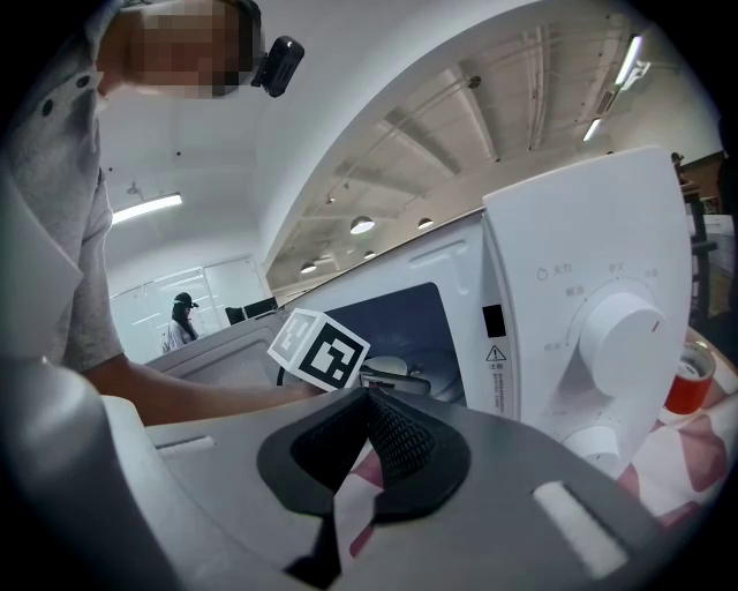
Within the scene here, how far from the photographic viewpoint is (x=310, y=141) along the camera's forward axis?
4.108 feet

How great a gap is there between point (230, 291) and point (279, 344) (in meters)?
3.39

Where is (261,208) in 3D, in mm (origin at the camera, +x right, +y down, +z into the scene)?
(-1812, -1507, 2442)

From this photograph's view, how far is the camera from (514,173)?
308.3 cm

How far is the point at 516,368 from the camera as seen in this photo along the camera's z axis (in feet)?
0.25

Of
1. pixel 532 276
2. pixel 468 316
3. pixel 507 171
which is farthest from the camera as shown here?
pixel 507 171

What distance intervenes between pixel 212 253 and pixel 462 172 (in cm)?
621.5

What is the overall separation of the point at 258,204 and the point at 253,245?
79.2 centimetres

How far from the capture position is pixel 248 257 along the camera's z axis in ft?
9.32

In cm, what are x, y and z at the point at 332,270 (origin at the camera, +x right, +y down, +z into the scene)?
(-120.0, -90.3, 548.9)

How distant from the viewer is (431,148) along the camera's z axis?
3.01m

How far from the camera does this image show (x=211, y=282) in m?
2.40

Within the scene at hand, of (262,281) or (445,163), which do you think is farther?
(445,163)

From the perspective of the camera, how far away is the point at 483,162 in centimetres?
346.0

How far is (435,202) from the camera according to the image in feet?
15.47

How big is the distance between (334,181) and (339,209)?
0.98 metres

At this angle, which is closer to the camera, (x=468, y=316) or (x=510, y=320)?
(x=510, y=320)
